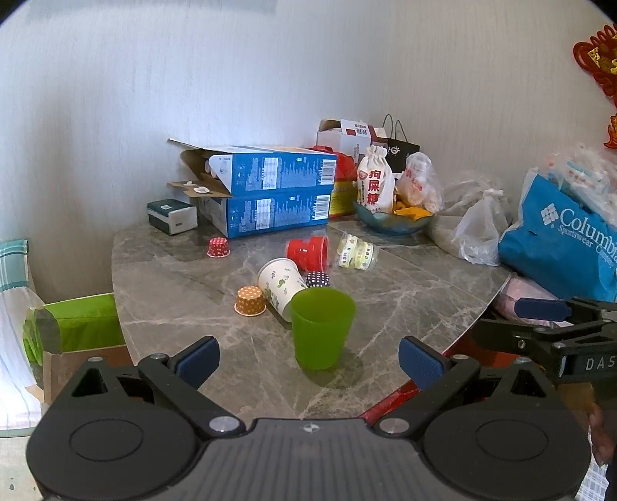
[request] Tell me: the green plastic cup at x=322, y=328 or the red cup at x=308, y=253, which is nearer the camera?
[reply] the green plastic cup
[request] Can you tell how far pixel x=109, y=152 is from the camera?
[reply] 596 mm
[request] The white patterned paper cup at x=281, y=282 — depth?
[reply] 413 mm
[request] camera to the grey marble table at x=185, y=285 distance pls
[reply] 483 mm
[request] Give me the depth of pixel x=178, y=50.
[reply] 571 mm
[request] dist the white patterned paper cup at x=281, y=282 to the green plastic cup at x=322, y=328?
[reply] 133 mm
[request] Please tell me the depth of pixel x=292, y=180 as seen from the camera.
[reply] 707 mm
